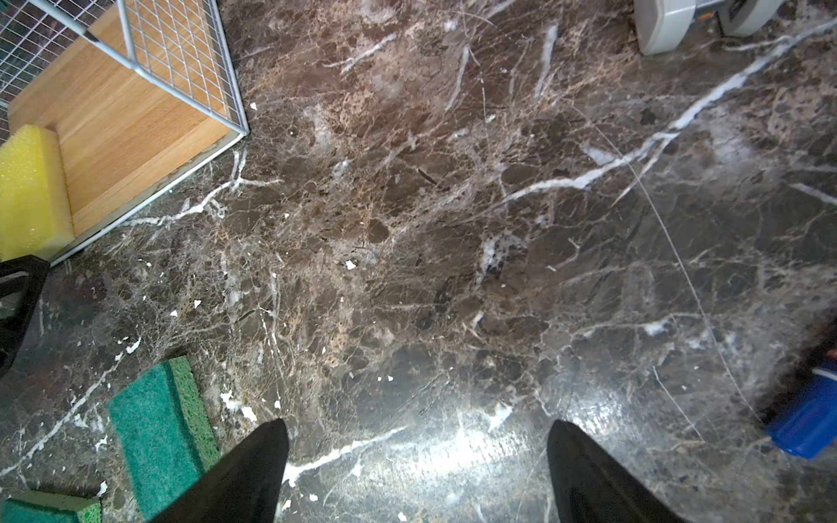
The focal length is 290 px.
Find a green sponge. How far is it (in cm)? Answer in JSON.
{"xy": [158, 415], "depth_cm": 23.4}
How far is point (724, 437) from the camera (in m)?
0.149
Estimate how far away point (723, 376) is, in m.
0.151
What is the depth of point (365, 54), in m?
0.221
